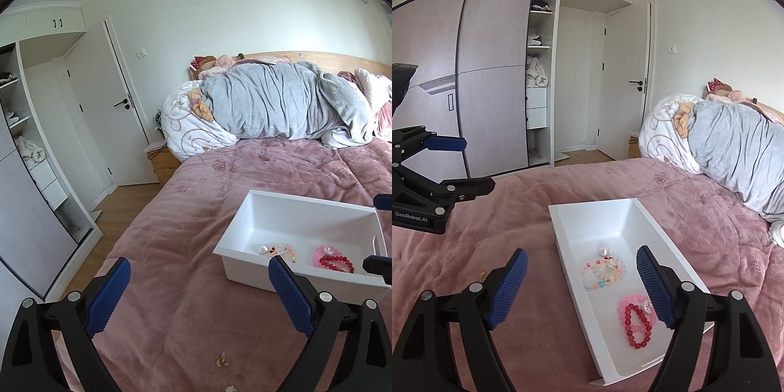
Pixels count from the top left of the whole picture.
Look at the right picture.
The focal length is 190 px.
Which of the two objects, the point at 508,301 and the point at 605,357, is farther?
the point at 605,357

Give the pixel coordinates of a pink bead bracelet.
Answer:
(626, 301)

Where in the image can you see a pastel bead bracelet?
(602, 271)

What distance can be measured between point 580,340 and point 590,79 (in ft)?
8.479

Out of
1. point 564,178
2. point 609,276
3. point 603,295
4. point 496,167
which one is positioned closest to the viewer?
point 603,295

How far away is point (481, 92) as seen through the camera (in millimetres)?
1151

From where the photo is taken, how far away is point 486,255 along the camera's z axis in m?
0.318

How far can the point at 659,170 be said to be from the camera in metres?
0.732

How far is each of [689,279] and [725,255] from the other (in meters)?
0.266

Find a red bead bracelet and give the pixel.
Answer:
(639, 327)

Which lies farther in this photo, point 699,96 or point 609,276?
point 699,96

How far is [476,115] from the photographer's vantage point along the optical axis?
4.020 ft

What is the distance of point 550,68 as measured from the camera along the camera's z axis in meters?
1.332

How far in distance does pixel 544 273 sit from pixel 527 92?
62.75 inches

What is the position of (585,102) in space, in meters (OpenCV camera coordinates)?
(-0.023, -1.263, 2.268)

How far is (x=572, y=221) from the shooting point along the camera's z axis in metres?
0.357

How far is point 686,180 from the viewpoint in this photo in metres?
0.707

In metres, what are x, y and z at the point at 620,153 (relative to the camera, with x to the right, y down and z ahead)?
(0.407, -0.526, 2.240)

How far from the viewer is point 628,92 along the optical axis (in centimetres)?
179.0

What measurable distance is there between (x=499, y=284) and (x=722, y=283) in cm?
43.8

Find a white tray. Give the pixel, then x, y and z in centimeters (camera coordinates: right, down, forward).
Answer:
(577, 217), at (-2.1, 4.1, 35.3)
